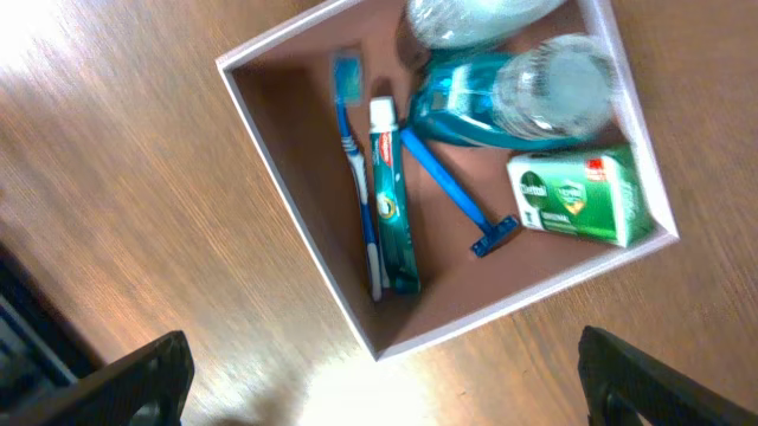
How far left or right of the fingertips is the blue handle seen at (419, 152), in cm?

right 3.1

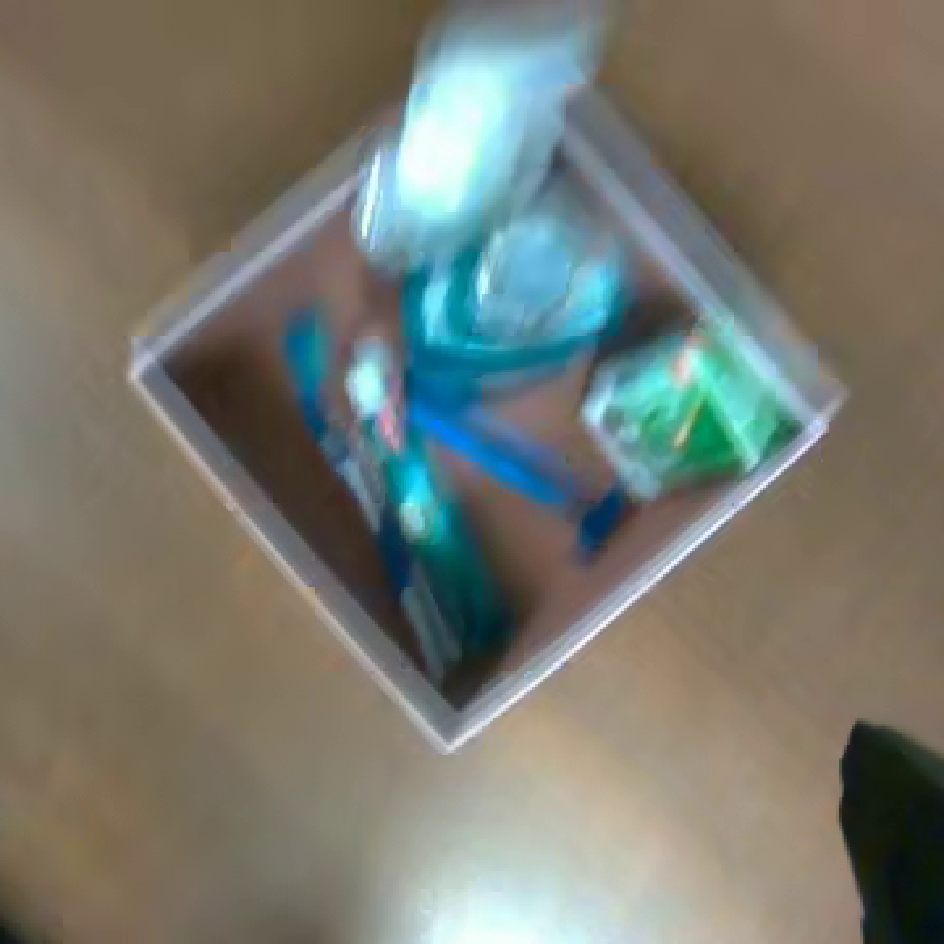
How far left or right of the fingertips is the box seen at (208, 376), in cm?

left 9.1

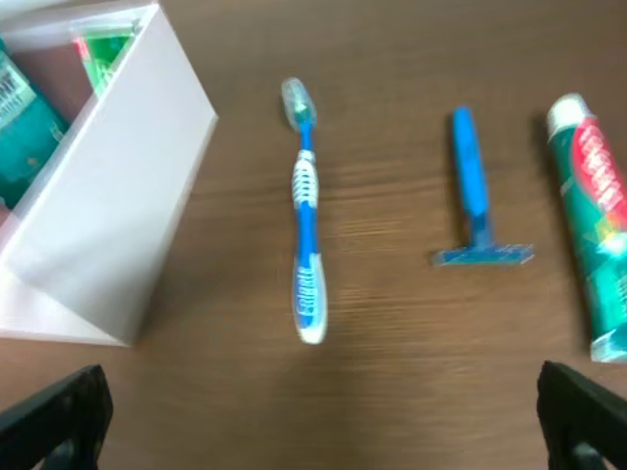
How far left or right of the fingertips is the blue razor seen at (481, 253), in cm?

right 8.3

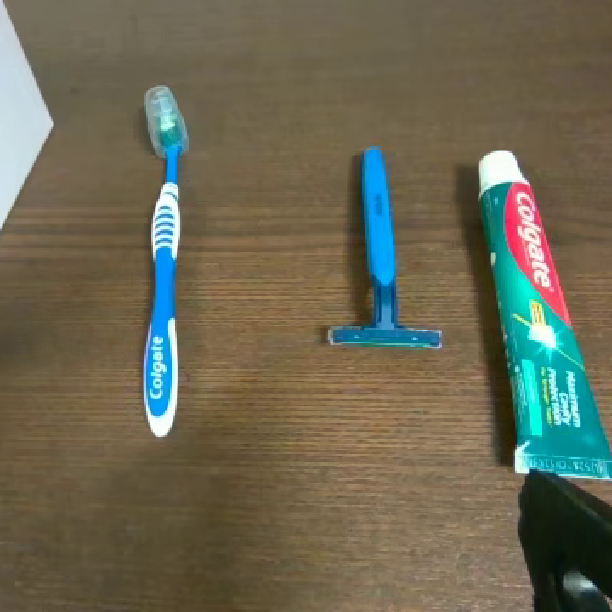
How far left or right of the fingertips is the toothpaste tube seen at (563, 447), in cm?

right 11.3

